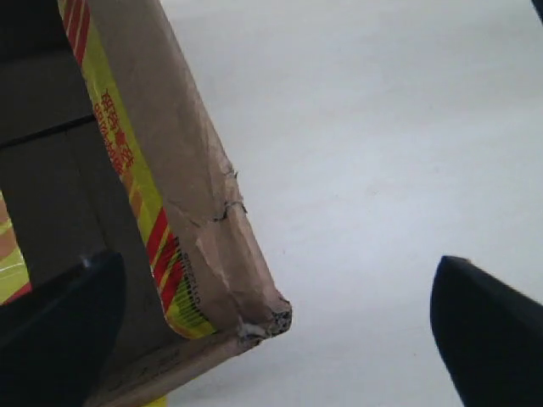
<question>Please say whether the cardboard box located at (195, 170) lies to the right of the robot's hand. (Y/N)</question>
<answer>N</answer>
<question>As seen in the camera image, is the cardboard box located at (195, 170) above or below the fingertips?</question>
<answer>above</answer>
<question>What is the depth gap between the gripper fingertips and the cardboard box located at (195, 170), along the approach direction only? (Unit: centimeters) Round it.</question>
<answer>9 cm</answer>
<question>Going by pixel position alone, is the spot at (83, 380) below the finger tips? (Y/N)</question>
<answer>Y</answer>
